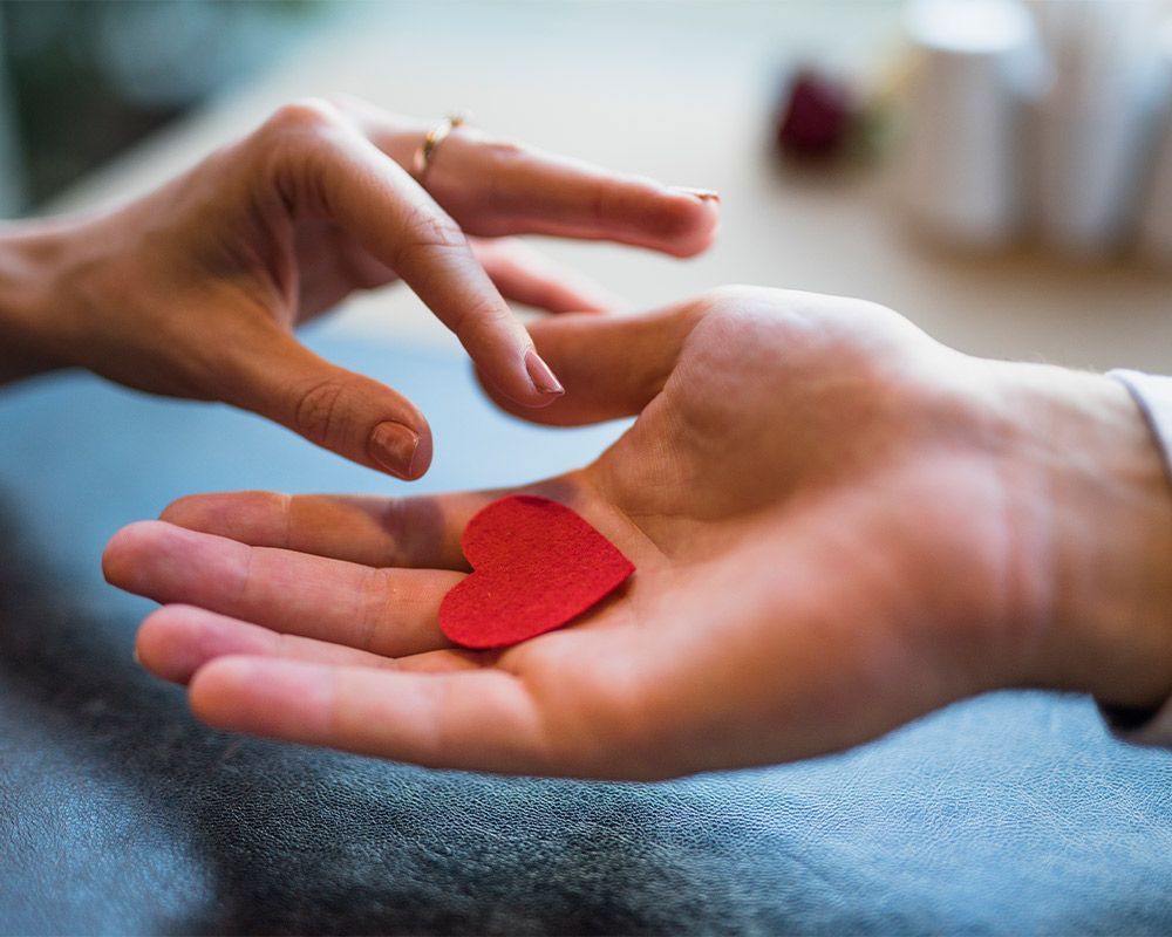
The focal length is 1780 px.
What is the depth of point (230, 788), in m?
0.314
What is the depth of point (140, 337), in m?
0.372
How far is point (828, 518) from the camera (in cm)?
29.8
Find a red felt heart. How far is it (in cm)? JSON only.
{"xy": [529, 572], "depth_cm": 32.4}
